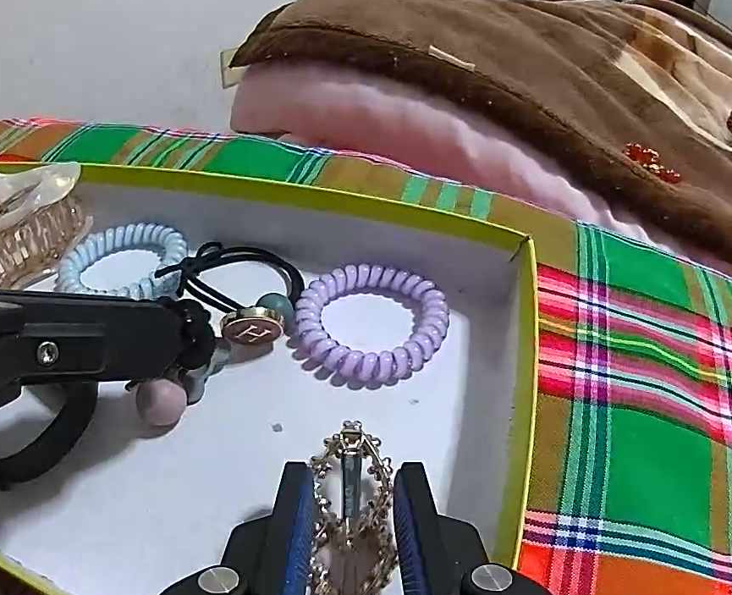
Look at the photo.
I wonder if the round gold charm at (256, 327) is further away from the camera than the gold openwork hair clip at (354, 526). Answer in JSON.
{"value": true}
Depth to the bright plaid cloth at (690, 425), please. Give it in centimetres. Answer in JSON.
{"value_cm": 15.4}
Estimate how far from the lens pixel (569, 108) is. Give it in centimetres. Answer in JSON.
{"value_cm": 38.1}
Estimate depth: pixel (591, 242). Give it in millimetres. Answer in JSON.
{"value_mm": 225}
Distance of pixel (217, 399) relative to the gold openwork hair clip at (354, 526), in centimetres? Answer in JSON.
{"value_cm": 6.0}
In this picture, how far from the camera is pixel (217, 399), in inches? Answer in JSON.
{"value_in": 6.1}
